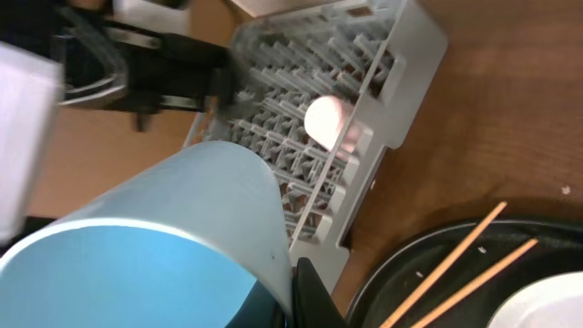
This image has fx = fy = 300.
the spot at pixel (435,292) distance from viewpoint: 0.31 metres
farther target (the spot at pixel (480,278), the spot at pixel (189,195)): The spot at pixel (480,278)
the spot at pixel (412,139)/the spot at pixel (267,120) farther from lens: The spot at pixel (267,120)
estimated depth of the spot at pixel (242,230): 0.08 metres
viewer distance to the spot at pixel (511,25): 0.34 metres
